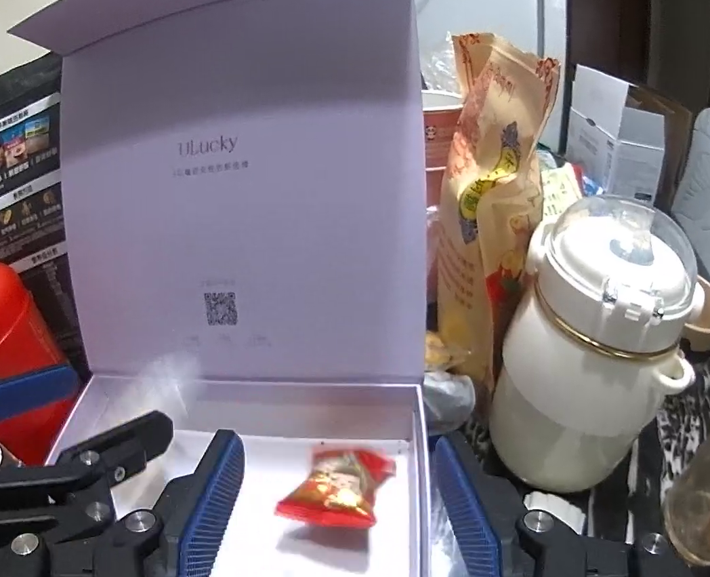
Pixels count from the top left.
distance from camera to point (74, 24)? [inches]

6.5 inches

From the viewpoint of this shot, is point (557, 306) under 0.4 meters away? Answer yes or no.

yes

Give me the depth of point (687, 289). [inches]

5.5 inches

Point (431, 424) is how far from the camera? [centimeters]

23.8 centimeters

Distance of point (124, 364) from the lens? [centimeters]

23.6 centimeters

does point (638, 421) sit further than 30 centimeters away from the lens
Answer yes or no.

no

